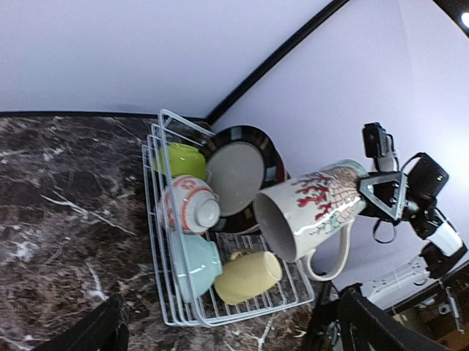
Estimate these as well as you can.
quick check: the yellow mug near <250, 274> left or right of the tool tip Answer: Right
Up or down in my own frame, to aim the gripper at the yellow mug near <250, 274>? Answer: Down
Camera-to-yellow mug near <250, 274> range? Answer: 39.4 cm
